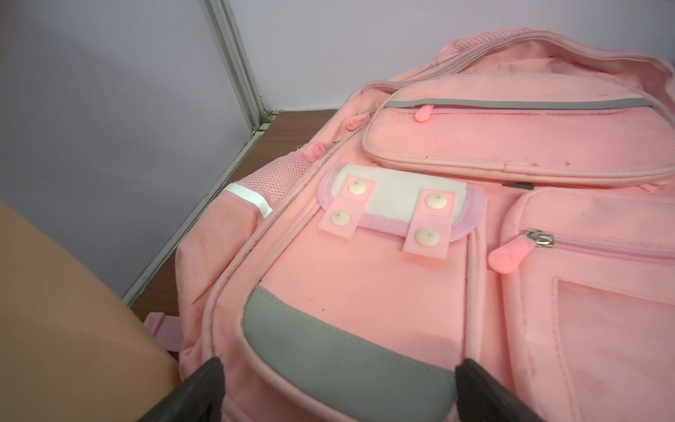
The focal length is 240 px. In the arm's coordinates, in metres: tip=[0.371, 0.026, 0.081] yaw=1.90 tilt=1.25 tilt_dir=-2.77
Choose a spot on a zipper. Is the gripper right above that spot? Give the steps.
Zipper: pixel (505, 258)
Going straight down, the gripper lands at: (341, 363)
Gap right in the image ≈ 0.089 m
Gap up in the image ≈ 0.042 m
Image right, in the arm's axes = (cos(yaw), sin(yaw)) = (cos(1.90), sin(1.90)) = (-0.323, 0.946)
Image up, in the arm's axes = (-sin(yaw), cos(yaw)) = (-0.946, -0.323)
Move = gap right × image right + gap up × image up = 0.089 × (-0.323, 0.946) + 0.042 × (-0.946, -0.323) = (-0.068, 0.071) m
Goal = tip + move = (0.371, 0.026) + (-0.068, 0.071) = (0.303, 0.097) m
Distance to move = √((-0.068)² + 0.071²) = 0.098 m
Lined up (within 0.02 m)? 0.098 ≥ 0.02, so no
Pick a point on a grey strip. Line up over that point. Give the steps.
Grey strip: pixel (371, 383)
Going straight down, the gripper lands at: (341, 363)
Gap right in the image ≈ 0.012 m
Gap up in the image ≈ -0.007 m
Image right, in the arm's axes = (cos(yaw), sin(yaw)) = (cos(1.90), sin(1.90)) = (-0.323, 0.946)
Image up, in the arm's axes = (-sin(yaw), cos(yaw)) = (-0.946, -0.323)
Move = gap right × image right + gap up × image up = 0.012 × (-0.323, 0.946) + (-0.007) × (-0.946, -0.323) = (0.003, 0.014) m
Goal = tip + move = (0.371, 0.026) + (0.003, 0.014) = (0.374, 0.040) m
Distance to move = √(0.003² + 0.014²) = 0.014 m
Lined up before moving (within 0.02 m)? 0.014 < 0.02, so yes
